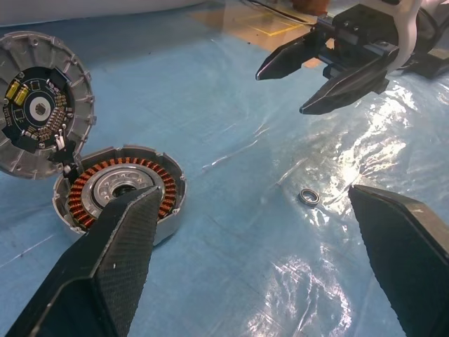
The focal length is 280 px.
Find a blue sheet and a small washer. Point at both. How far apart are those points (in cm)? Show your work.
Blue sheet: pixel (231, 106), depth ~ 38.7 cm
Small washer: pixel (308, 196), depth ~ 27.5 cm
Offset in the image plane ~ 13.7 cm
Depth offset = 38.7 - 27.5 = 11.2 cm
Total distance = sqrt(offset in the image plane**2 + depth offset**2) = sqrt(13.7**2 + 11.2**2) = 17.7 cm
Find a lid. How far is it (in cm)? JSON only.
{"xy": [43, 101], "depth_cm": 17.7}
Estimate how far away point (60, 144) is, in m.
0.193
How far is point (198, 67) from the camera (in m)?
0.466
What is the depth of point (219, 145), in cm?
31.5
